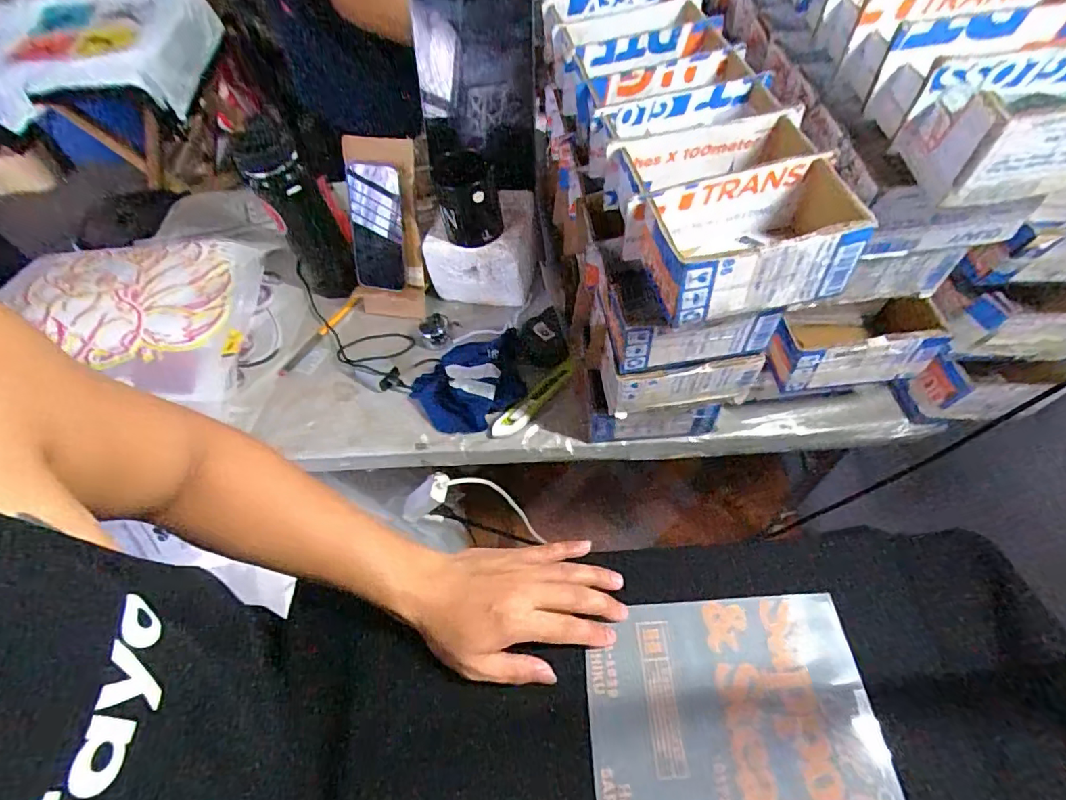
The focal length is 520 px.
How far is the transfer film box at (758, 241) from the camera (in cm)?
43.5
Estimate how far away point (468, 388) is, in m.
0.677
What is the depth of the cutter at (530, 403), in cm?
69.6
